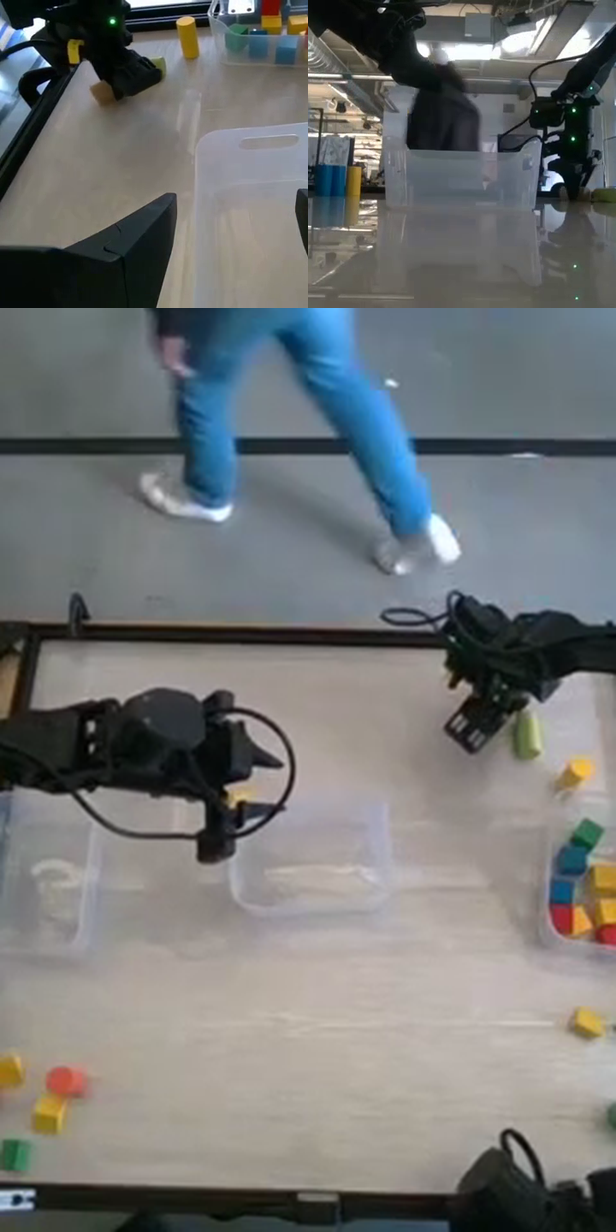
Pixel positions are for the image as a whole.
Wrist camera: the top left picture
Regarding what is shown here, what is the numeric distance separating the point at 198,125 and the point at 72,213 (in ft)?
0.632

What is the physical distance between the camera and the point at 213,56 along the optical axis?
46.9 cm

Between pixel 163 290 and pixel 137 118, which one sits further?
pixel 137 118

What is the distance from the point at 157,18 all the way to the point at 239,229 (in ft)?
1.535

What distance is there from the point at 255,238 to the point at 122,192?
0.163 m

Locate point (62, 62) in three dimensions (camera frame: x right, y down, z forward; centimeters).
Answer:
(-10.9, -11.1, 36.3)

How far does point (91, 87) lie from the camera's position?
1.476ft

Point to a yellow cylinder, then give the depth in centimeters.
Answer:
(187,37), 45.3 centimeters

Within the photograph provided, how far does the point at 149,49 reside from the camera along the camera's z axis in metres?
0.525

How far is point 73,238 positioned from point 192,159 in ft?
0.530

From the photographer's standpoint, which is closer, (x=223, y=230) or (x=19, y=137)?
(x=223, y=230)

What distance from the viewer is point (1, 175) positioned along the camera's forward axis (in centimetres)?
39.0

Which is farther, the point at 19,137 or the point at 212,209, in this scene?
the point at 19,137

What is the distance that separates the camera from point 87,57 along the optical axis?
379 millimetres

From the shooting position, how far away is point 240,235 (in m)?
0.271

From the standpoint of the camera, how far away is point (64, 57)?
0.358 meters

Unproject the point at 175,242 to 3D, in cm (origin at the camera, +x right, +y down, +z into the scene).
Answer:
(2.3, 9.2, 28.6)

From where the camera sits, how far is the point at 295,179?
28.8 cm
